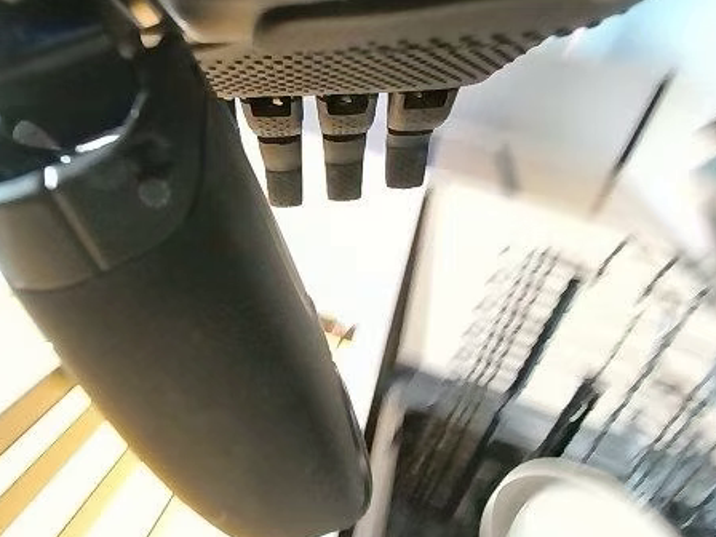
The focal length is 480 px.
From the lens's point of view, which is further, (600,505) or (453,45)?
(600,505)

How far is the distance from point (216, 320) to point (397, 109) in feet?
0.333

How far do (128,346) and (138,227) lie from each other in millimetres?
17

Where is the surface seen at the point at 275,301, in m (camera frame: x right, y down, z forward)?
(-0.012, 0.005, 0.067)

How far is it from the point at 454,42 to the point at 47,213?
5.4 centimetres

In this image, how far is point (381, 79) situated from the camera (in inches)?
3.22

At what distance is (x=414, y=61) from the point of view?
7.4 cm

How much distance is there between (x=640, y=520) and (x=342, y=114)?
1.488ft

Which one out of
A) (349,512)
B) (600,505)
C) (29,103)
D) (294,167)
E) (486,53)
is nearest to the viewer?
(29,103)

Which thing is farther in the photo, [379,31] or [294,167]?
[294,167]

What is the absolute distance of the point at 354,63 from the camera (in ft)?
0.240

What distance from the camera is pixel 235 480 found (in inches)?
3.08

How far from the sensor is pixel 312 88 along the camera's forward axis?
0.283 ft

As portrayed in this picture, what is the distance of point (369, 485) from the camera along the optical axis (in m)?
0.109

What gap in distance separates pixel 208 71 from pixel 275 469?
0.065 meters

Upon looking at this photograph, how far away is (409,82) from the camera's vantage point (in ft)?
0.278

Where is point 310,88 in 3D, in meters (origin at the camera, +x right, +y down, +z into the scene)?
(-0.008, -0.032, 0.086)

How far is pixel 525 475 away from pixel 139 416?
47.5 centimetres

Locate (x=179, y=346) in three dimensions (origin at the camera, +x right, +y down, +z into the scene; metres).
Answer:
(-0.023, 0.010, 0.060)

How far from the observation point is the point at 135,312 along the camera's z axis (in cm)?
5.6

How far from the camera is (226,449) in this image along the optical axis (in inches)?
2.89

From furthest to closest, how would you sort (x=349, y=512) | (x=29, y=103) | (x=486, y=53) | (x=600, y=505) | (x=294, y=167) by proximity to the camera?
1. (x=600, y=505)
2. (x=294, y=167)
3. (x=349, y=512)
4. (x=486, y=53)
5. (x=29, y=103)

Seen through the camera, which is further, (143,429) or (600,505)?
(600,505)
